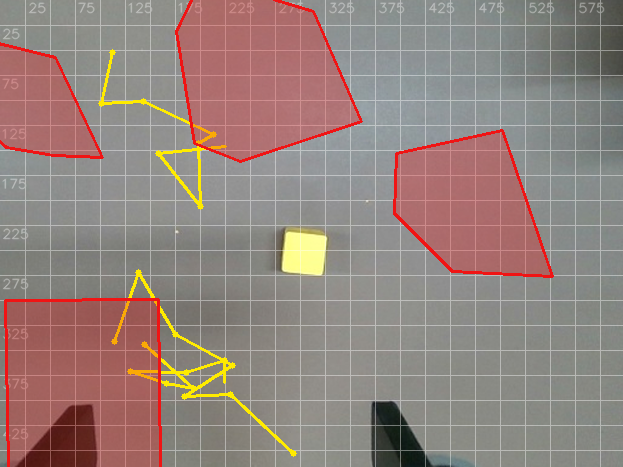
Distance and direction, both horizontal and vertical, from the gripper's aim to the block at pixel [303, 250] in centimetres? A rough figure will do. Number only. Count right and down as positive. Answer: 6, 0
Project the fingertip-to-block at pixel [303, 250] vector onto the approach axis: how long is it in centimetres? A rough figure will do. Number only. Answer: 40
